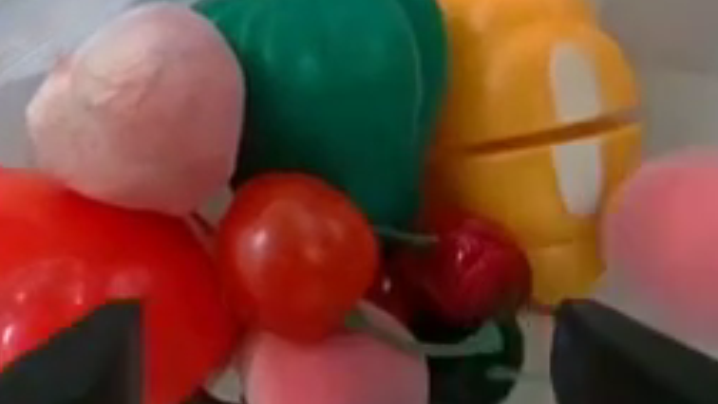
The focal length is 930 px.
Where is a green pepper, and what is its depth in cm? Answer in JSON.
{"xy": [329, 24], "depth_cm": 14.8}
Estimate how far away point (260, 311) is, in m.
0.142
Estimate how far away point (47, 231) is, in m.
0.136
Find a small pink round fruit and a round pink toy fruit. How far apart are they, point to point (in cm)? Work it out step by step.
Small pink round fruit: pixel (337, 391), depth ~ 14.8 cm
Round pink toy fruit: pixel (135, 112), depth ~ 12.9 cm
Difference in the image plane ~ 5.2 cm
Depth difference = 14.8 - 12.9 = 1.9 cm
Total distance = sqrt(difference in the image plane**2 + depth difference**2) = sqrt(5.2**2 + 1.9**2) = 5.5 cm
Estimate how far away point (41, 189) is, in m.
0.142
